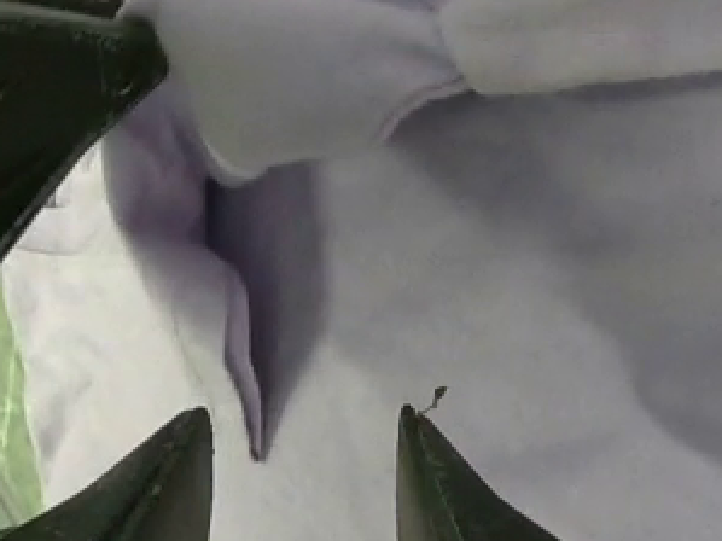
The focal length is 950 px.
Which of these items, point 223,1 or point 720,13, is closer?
point 720,13

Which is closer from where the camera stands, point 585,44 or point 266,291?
point 585,44

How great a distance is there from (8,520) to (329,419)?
37.1 centimetres

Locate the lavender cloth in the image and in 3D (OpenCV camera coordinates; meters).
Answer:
(703, 225), at (0.052, -0.007, 0.145)

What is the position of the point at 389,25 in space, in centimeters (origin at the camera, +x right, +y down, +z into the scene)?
(0.5, -4.5, 17.6)

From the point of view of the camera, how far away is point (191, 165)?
24.9 centimetres

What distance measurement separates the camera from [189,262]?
0.26 metres

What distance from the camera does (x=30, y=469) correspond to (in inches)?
18.88

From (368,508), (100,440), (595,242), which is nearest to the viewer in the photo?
(595,242)

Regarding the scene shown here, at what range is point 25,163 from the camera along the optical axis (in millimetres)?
184

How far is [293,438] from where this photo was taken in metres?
0.26

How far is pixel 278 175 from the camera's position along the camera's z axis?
0.24 m

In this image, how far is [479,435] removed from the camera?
0.20 m

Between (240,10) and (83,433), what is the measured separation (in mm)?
238

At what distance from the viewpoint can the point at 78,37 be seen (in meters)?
0.18

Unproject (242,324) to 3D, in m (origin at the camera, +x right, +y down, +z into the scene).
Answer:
(-0.032, 0.015, 0.257)

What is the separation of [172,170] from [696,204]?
0.470 feet

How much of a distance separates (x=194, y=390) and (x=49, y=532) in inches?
8.18
